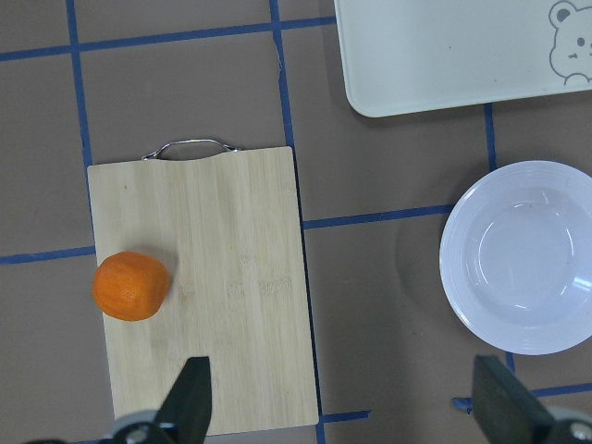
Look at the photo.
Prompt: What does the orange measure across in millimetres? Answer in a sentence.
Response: The orange is approximately 75 mm in width.

